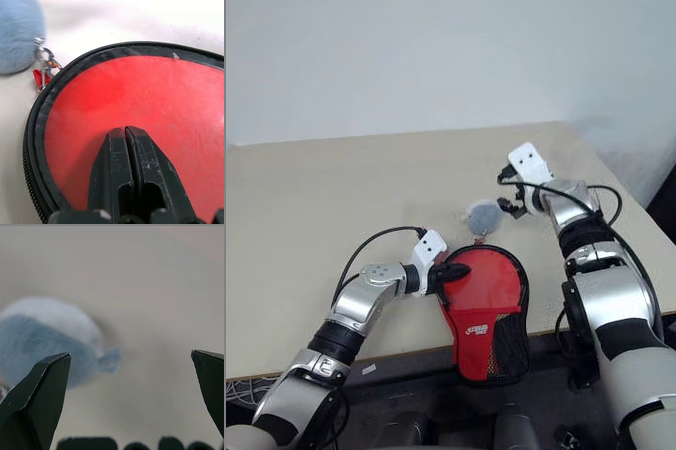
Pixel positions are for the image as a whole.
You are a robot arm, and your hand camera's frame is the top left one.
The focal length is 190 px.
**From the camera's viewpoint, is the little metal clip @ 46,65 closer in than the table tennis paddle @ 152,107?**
No

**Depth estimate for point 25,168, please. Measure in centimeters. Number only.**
9

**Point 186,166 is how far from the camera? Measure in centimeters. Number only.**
10

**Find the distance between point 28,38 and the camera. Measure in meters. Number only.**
0.16

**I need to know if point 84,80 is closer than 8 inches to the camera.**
Yes

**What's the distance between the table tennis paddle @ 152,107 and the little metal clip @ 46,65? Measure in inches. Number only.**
4

